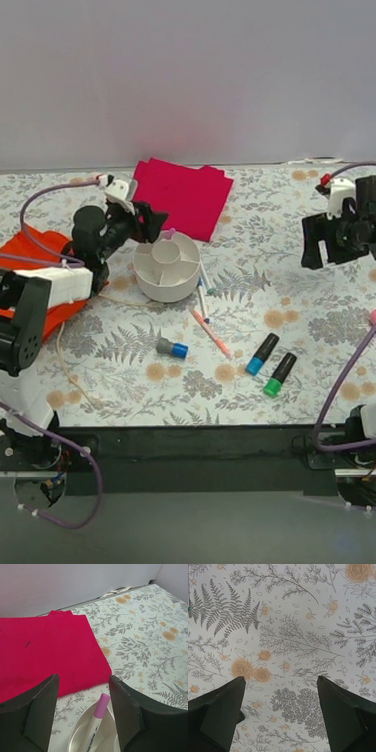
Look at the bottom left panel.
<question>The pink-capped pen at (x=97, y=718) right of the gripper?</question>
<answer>Yep</answer>
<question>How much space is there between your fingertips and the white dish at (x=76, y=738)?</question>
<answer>Around 8.2 cm</answer>
